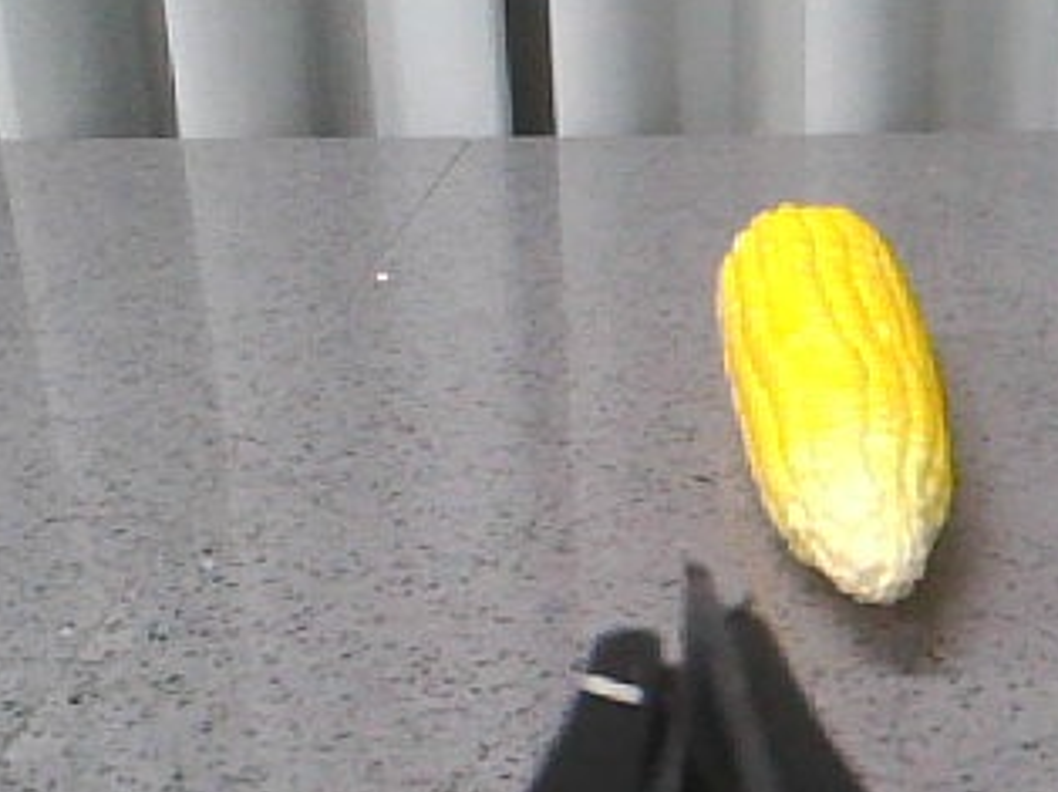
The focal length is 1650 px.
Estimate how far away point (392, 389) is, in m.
0.468
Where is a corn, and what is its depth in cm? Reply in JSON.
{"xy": [837, 389], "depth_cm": 35.4}
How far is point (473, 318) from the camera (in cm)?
52.2
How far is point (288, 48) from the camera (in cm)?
77.1
